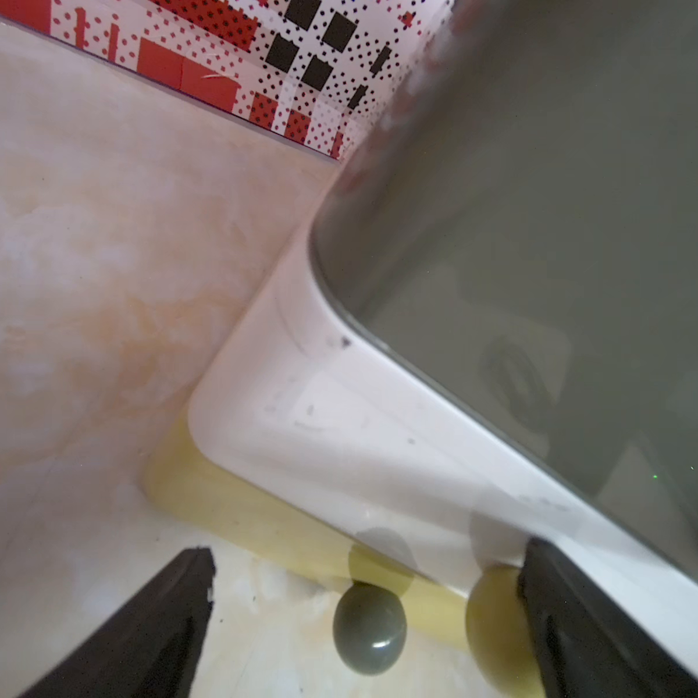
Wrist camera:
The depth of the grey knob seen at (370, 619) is six inches.
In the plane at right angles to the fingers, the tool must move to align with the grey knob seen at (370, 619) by zero inches to the right and two inches down.
